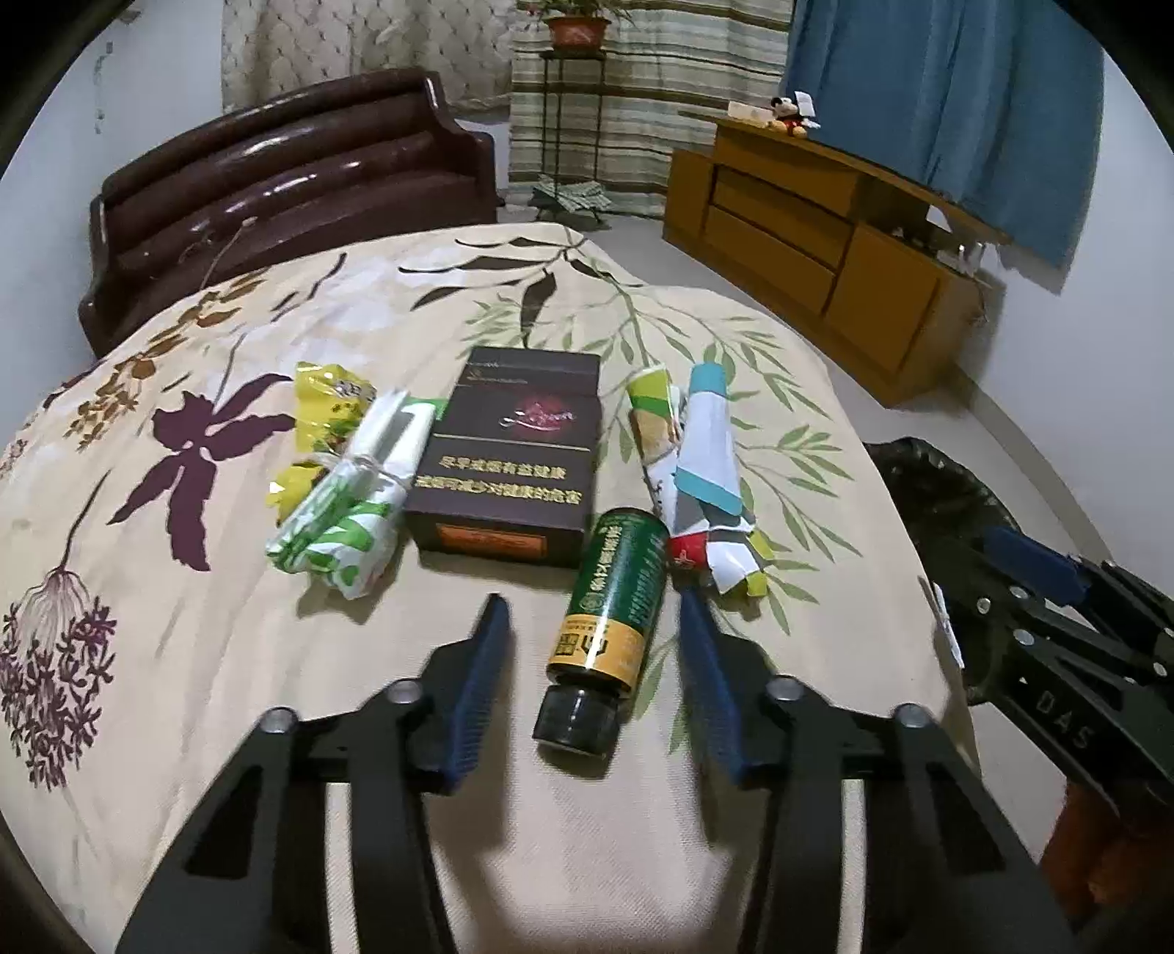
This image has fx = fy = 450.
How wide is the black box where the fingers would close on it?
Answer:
around 5.5 cm
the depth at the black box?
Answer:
around 13.6 cm
